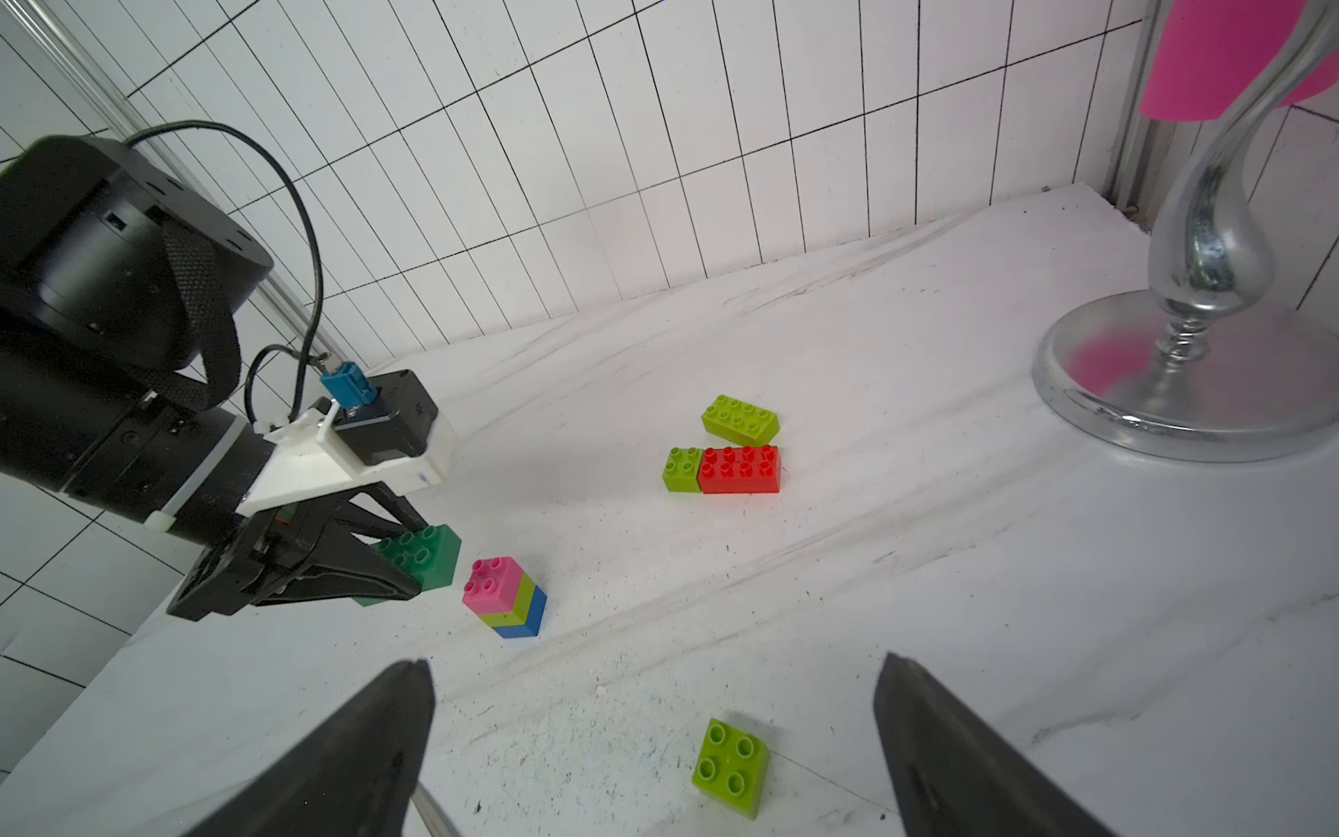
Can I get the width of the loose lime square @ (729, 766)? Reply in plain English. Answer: To grasp the loose lime square @ (729, 766), the gripper must open about 3.4 cm.
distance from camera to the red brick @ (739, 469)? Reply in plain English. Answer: The red brick @ (739, 469) lies at roughly 37.9 cm from the camera.
